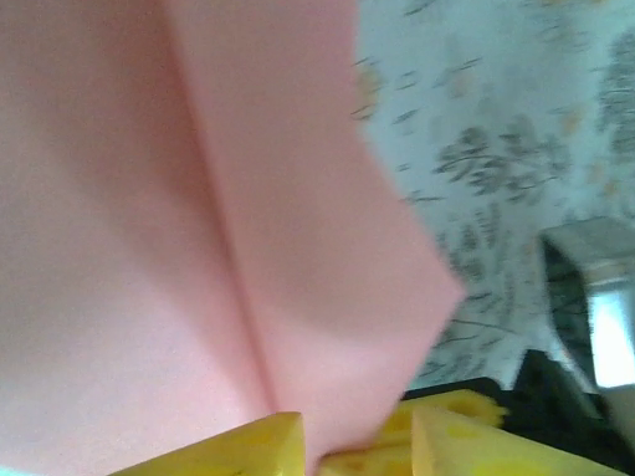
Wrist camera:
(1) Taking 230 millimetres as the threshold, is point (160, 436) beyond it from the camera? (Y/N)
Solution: N.
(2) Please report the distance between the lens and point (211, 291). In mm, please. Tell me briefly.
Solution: Roughly 127 millimetres from the viewpoint.
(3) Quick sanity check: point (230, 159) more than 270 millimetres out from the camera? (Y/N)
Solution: N.
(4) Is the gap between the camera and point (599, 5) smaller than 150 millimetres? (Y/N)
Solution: N.
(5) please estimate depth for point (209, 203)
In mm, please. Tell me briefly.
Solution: The camera is 121 millimetres from point (209, 203).
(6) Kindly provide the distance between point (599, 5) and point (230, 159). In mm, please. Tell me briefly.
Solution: roughly 201 millimetres
